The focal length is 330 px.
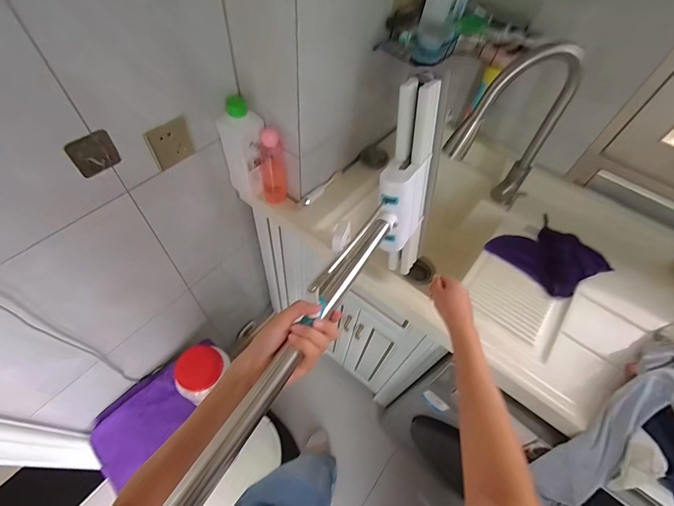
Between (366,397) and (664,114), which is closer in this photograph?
(664,114)

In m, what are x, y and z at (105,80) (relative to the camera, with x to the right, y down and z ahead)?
(-0.347, -0.259, 0.490)

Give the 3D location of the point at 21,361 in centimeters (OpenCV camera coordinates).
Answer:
(-68.3, 23.4, 70.7)

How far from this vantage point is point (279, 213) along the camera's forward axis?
35.45 inches

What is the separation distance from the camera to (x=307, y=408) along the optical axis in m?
1.57

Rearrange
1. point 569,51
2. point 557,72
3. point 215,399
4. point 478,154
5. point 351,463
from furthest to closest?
1. point 351,463
2. point 478,154
3. point 557,72
4. point 569,51
5. point 215,399

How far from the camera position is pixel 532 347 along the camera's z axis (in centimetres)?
68.7

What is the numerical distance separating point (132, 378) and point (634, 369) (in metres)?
1.28

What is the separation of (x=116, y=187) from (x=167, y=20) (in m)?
0.31

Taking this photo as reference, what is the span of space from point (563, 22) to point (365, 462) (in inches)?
63.02

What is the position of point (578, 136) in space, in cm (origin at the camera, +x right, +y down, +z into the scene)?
(61.0, -29.5, 82.6)

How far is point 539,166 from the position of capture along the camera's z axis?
90.0cm

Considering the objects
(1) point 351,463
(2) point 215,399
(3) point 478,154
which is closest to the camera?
(2) point 215,399

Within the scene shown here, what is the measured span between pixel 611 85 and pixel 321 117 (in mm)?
663

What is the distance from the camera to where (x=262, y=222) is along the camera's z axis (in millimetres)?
977

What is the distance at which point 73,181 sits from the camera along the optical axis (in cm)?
55.0

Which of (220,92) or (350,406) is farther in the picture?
(350,406)

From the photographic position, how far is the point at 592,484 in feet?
1.97

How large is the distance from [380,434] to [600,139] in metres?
1.28

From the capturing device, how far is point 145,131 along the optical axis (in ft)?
1.95

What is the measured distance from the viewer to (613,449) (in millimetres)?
562

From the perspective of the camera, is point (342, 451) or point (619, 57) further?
point (342, 451)

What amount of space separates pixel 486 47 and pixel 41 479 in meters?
2.17
